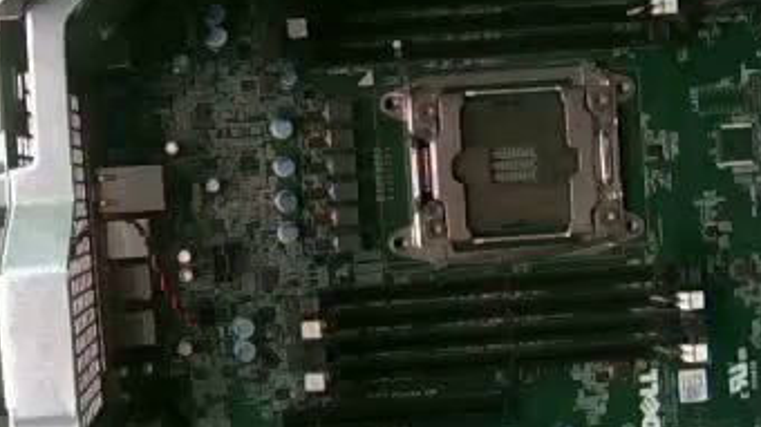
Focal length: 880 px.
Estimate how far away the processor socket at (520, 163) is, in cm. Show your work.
Actual size ≈ 8.3 cm
Edges: (410, 171), (618, 157)
Size in pixels = sqrt((618 - 410)^2 + (171 - 157)^2) = 208 px
Depth = focal length * actual size / size in pixels = 880 * 8.3 / 208 = 35.1 cm
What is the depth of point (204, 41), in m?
0.352
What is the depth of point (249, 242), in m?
0.353
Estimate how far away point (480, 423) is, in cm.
35.4
